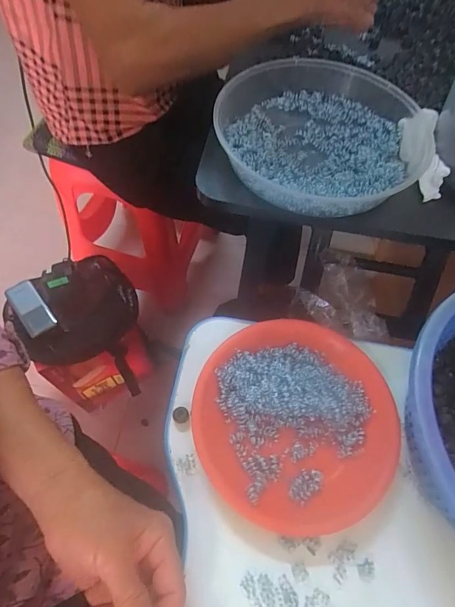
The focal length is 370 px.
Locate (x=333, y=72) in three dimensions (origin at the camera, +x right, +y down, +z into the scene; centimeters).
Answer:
(13.3, -29.1, 46.5)

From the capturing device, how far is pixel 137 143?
658 mm

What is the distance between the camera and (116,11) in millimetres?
439

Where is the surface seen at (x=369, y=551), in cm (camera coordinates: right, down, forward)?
(12.5, 21.7, 32.2)

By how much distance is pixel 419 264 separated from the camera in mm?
526

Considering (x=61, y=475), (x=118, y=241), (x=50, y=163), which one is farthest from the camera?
(x=118, y=241)

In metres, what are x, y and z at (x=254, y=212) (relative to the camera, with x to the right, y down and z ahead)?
(0.029, -0.098, 0.397)

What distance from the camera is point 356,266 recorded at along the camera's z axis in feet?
1.768

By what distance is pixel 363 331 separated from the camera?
1.437 ft

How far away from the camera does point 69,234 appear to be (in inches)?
37.00

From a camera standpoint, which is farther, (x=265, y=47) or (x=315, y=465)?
(x=265, y=47)

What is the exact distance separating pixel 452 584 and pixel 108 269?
77.3cm

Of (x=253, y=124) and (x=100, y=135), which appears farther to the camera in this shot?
(x=100, y=135)

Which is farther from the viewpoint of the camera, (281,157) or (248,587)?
(281,157)

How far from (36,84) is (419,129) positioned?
23.38 inches

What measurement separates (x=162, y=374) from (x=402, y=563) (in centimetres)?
73.8

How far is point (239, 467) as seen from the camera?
348 mm

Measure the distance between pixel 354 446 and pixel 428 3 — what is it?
2.317ft

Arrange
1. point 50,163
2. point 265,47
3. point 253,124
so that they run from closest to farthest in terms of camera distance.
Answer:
1. point 253,124
2. point 265,47
3. point 50,163

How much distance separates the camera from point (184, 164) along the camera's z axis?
0.649m

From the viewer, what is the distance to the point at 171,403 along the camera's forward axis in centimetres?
37.7

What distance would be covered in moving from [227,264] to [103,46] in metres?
0.884
